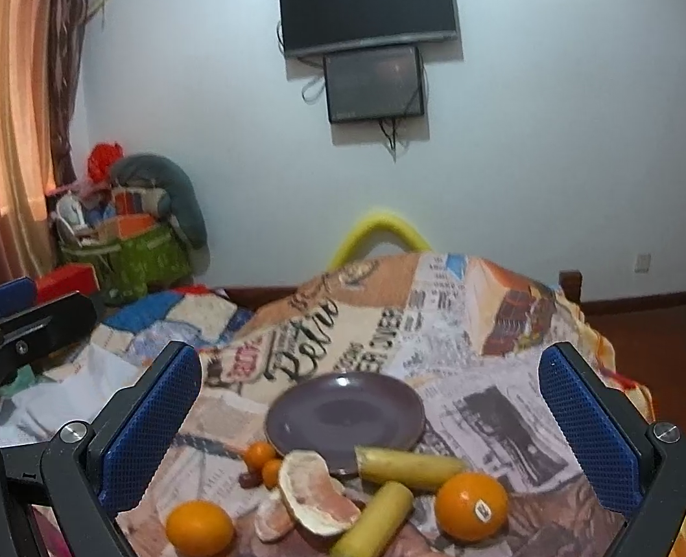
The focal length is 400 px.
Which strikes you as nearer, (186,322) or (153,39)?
(186,322)

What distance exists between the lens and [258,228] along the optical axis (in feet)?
6.177

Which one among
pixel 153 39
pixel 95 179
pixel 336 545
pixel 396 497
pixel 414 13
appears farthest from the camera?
pixel 95 179

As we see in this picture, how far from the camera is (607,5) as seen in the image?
1135mm

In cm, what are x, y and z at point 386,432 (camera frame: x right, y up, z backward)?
(4.9, -18.6, -45.7)

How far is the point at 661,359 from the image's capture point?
124.7 cm

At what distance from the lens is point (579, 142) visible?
140.8 cm

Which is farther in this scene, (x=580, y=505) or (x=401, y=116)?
(x=401, y=116)

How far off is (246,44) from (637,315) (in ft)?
7.504

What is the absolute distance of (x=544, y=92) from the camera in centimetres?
136.9

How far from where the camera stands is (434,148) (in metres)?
1.571

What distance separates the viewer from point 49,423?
672 mm

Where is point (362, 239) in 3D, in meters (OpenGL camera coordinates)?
(0.086, 0.172, -1.757)

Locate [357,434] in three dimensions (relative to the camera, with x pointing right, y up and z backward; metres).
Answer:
(0.016, -0.190, -0.464)

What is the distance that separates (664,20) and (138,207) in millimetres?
2638

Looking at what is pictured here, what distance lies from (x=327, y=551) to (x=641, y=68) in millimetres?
1953

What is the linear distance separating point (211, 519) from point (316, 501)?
3.79 inches

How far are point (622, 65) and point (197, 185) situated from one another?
207.8 cm

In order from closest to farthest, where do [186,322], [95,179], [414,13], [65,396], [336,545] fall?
1. [336,545]
2. [65,396]
3. [186,322]
4. [414,13]
5. [95,179]

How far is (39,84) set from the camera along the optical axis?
1.489 m

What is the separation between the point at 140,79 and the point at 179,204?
0.760 m

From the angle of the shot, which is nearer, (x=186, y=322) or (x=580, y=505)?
(x=580, y=505)

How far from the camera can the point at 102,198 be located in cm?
175.1
